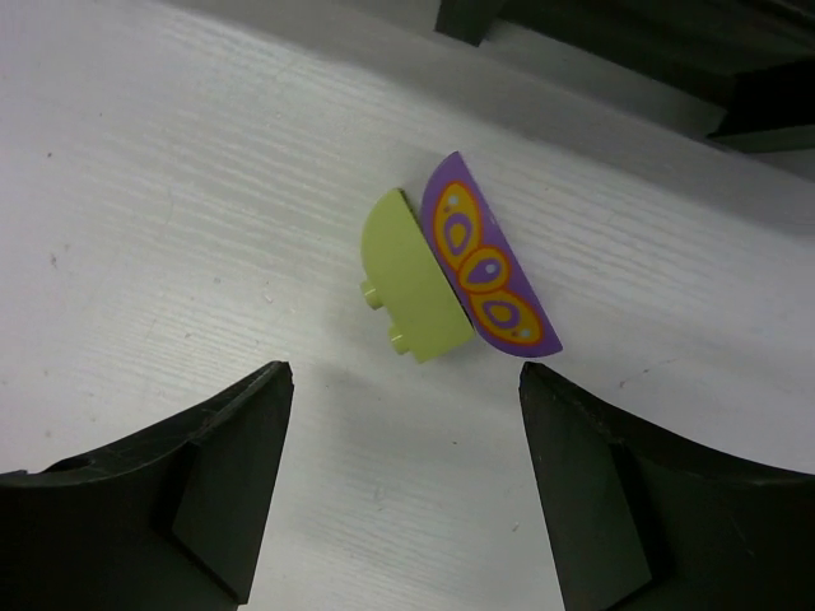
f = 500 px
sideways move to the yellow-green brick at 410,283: right: 0.2 cm
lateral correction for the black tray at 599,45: right: 5.5 cm
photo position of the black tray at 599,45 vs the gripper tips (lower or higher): higher
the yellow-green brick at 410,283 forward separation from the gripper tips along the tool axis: 2.2 cm
